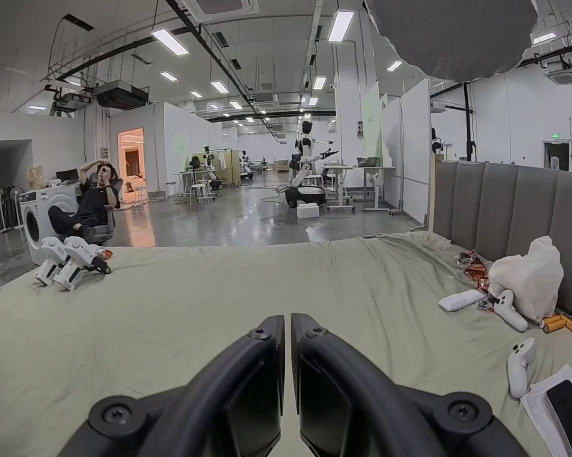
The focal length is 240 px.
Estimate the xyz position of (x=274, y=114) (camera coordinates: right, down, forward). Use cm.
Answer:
(-37.4, -340.9, 656.2)

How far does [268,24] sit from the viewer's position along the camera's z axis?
4.64m

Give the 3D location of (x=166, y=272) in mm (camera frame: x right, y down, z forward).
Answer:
(-439, 167, 801)

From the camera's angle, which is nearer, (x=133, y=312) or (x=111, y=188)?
(x=133, y=312)

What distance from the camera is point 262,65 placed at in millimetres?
6236

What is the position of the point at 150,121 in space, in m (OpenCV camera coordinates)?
(-4.062, -3.107, 5.874)

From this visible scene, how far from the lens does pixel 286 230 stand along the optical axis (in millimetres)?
3038

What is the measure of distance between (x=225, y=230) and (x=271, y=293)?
269.3cm

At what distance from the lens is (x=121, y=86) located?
4625 mm

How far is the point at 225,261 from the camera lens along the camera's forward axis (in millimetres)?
898

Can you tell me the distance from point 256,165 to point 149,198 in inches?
131.48

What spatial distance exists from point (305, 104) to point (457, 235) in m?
6.83

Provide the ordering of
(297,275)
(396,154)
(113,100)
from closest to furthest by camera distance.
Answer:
1. (297,275)
2. (396,154)
3. (113,100)

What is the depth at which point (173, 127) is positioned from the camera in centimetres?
613.0

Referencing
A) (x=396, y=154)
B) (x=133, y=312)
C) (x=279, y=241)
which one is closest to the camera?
(x=133, y=312)

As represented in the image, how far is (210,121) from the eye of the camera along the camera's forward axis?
675.9 centimetres

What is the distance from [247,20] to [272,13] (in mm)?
714

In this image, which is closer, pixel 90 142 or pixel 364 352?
pixel 364 352

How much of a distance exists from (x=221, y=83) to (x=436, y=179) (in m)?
7.32

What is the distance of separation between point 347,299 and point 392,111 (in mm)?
3686

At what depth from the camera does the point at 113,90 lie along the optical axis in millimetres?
4535

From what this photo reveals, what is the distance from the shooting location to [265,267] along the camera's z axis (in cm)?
84.3

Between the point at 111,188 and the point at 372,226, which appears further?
the point at 372,226
